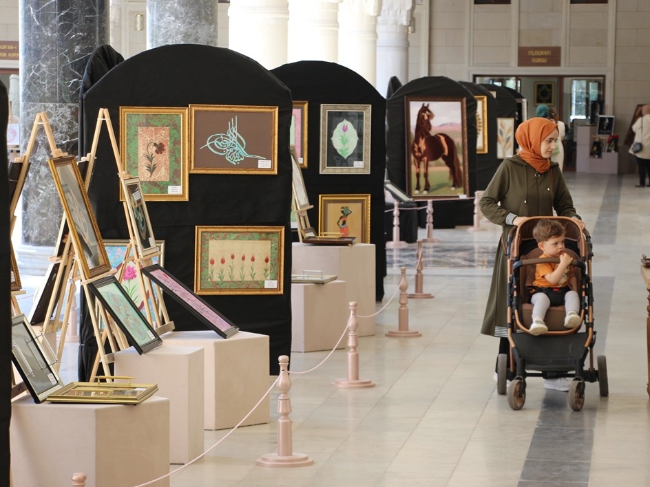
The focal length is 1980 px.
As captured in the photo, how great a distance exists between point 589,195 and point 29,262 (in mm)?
23288

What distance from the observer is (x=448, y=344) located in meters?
14.8

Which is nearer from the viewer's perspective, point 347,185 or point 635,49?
point 347,185

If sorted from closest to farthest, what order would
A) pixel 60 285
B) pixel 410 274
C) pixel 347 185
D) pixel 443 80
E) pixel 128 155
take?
pixel 60 285 → pixel 128 155 → pixel 347 185 → pixel 410 274 → pixel 443 80

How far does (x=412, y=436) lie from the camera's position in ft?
33.6

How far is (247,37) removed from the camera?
23328 mm

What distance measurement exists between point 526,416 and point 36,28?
8.02 meters

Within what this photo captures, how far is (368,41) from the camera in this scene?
3539cm

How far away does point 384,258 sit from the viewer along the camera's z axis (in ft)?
61.8

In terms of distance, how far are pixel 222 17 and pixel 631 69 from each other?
37.2 ft

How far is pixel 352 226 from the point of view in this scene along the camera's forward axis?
1766 cm

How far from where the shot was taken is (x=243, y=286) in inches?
492

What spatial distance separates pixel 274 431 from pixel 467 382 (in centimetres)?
244

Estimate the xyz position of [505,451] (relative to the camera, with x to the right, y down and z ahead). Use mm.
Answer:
(886, 1025, 9732)

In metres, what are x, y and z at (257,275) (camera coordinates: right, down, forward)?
(-0.42, 0.20, 12.48)

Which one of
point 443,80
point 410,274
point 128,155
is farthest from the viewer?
point 443,80

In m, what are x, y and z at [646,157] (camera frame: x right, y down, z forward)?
(7.20, -1.92, 44.27)

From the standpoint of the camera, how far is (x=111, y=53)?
42.1ft

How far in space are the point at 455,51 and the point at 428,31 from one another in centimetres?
95

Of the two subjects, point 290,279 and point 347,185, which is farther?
point 347,185

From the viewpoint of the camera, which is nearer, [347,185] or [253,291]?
[253,291]

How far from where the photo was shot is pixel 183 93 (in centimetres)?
1205

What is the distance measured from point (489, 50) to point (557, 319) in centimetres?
4463
